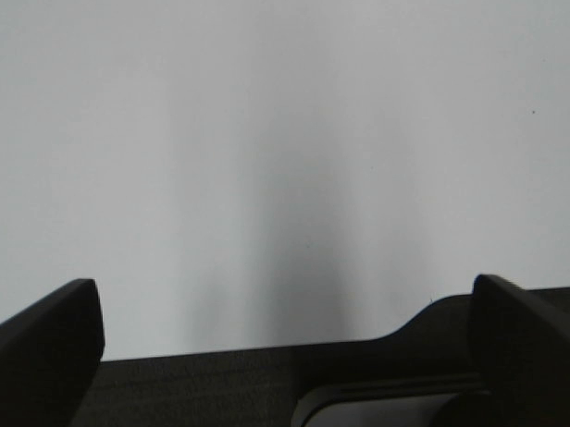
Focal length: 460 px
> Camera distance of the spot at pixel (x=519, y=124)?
~30.9 cm
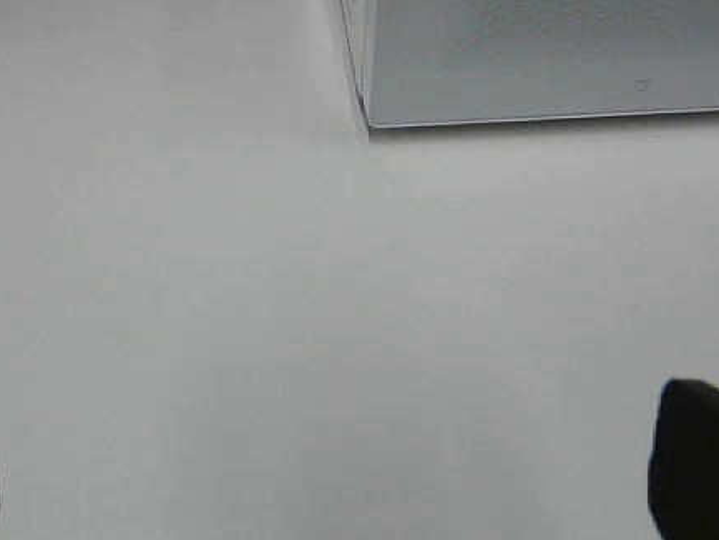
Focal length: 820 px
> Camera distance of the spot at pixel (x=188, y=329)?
~42.3 cm
